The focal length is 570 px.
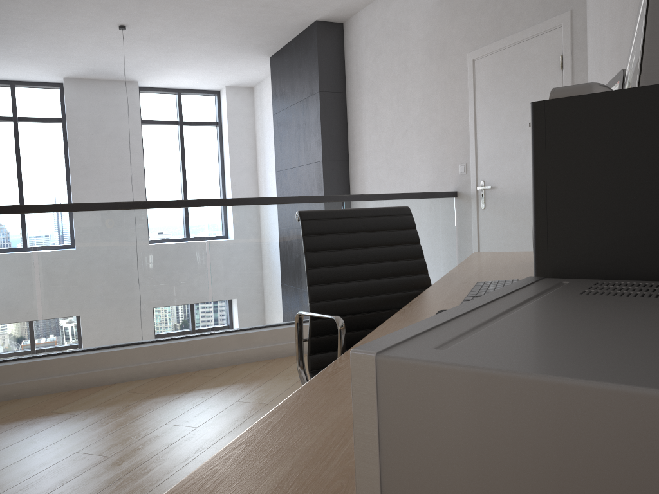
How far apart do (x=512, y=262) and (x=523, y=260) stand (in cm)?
8

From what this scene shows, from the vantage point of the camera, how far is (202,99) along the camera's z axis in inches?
363

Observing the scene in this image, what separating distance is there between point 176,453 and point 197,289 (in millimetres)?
1495

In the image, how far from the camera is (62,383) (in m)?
3.33

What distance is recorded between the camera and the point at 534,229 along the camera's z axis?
0.51 metres

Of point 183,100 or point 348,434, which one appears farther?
point 183,100

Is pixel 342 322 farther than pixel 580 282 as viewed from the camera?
Yes

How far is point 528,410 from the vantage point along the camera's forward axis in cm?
22

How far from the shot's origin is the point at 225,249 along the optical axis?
3.81 m

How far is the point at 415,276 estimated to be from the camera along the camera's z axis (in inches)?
81.9

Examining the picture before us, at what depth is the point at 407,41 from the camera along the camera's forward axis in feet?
16.6

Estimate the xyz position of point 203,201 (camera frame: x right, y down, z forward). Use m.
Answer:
(-0.82, -0.30, 3.72)

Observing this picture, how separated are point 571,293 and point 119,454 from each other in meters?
2.43

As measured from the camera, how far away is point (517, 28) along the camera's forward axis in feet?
12.6

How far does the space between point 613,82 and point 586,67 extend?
7.37ft

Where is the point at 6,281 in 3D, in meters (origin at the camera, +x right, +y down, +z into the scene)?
(-1.86, 0.20, 3.28)

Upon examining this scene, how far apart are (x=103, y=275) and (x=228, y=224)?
33.2 inches

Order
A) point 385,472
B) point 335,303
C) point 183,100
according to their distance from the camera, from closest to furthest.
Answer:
point 385,472
point 335,303
point 183,100

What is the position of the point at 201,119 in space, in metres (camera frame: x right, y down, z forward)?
(-2.07, -2.06, 9.24)

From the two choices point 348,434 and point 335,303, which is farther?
point 335,303

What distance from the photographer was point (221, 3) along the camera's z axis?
17.8 feet

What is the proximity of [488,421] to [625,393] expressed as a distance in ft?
0.17

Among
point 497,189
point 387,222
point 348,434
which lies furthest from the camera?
point 497,189
